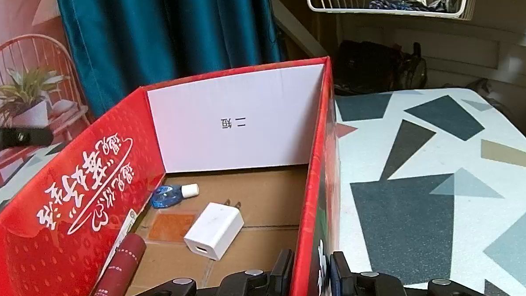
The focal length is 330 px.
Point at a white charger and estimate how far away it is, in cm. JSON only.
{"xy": [210, 236], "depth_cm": 26.8}
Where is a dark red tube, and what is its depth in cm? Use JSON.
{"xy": [114, 282], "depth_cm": 23.4}
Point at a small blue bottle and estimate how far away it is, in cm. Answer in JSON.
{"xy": [166, 196], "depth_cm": 33.8}
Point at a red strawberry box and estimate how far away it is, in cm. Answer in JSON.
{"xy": [40, 258], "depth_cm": 18.0}
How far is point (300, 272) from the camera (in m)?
0.103
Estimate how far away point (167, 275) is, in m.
0.261
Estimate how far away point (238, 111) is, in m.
0.342
